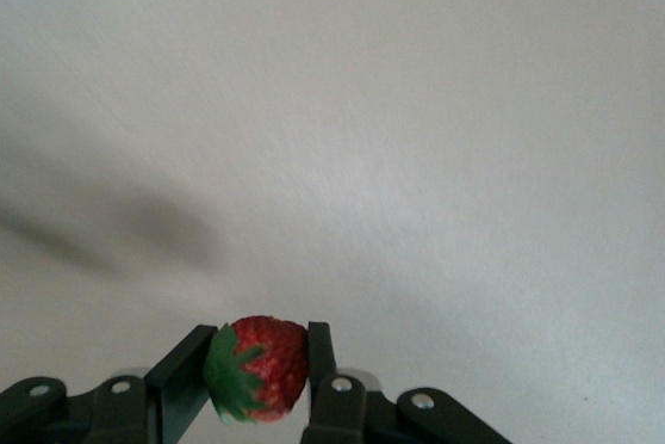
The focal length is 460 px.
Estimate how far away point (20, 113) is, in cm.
19.1
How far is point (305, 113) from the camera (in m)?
0.22
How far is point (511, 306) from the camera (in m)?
0.28
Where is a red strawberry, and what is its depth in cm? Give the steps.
Position in the image: (255, 365)
Opposite edges: (255, 316), (255, 420)
Size in the image = 420 - 316 = 104 px
Physical size ≈ 2.9 cm
Distance = focal length · physical size / size in the image = 460 · 2.9 / 104 = 12.8 cm
